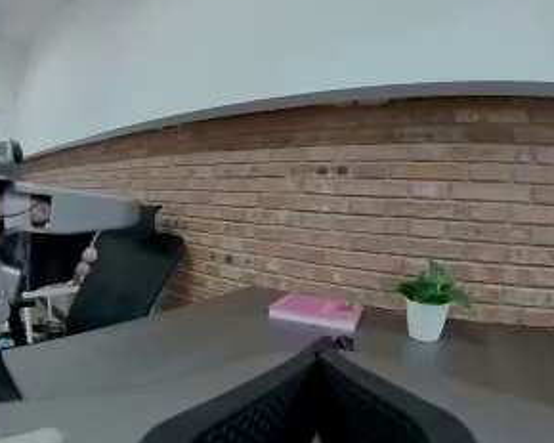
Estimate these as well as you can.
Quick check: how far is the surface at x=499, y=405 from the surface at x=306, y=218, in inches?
29.1 in

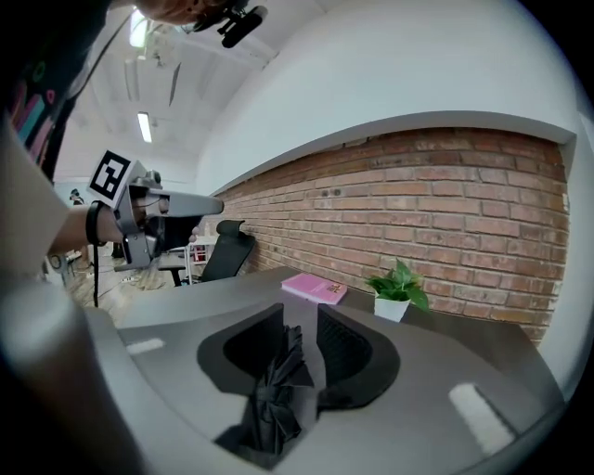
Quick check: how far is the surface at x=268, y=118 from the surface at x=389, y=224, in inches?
39.7 in

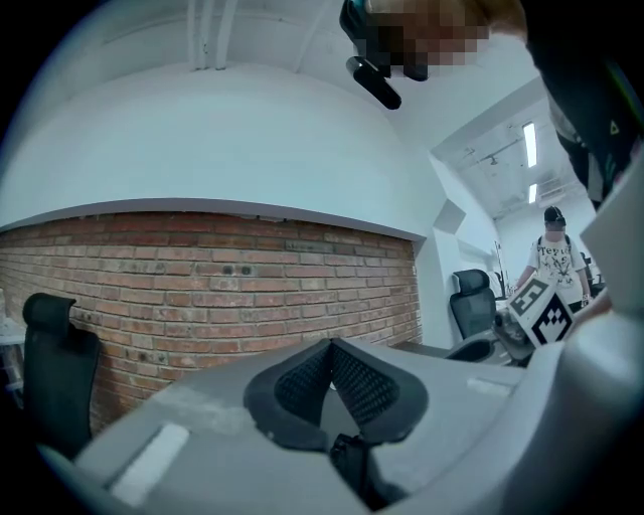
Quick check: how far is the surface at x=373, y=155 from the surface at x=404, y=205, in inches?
15.3 in

